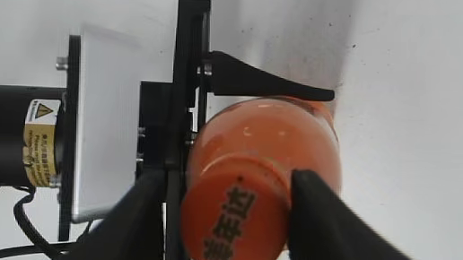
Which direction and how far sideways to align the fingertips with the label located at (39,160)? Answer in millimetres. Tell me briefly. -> 92 mm to the left, roughly.
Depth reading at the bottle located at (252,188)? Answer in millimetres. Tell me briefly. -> About 113 mm from the camera.
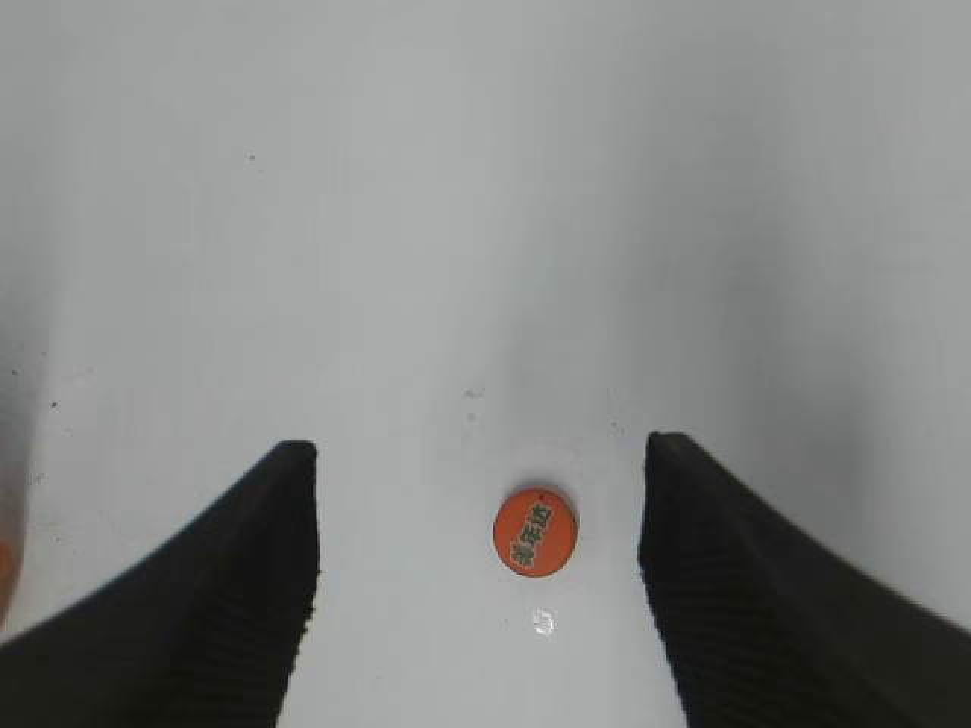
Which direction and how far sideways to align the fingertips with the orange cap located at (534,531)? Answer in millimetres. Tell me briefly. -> 21 mm to the right, roughly.
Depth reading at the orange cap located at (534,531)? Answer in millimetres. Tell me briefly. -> About 265 mm from the camera.
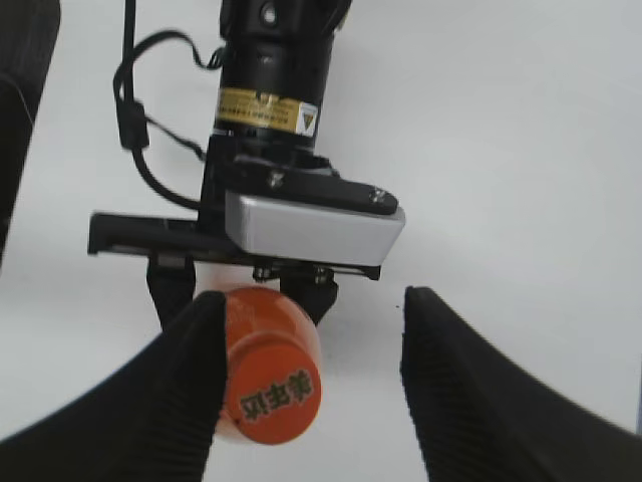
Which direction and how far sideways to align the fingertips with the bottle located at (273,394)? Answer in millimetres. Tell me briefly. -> 13 mm to the left, roughly.
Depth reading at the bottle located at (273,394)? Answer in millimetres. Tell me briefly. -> About 142 mm from the camera.
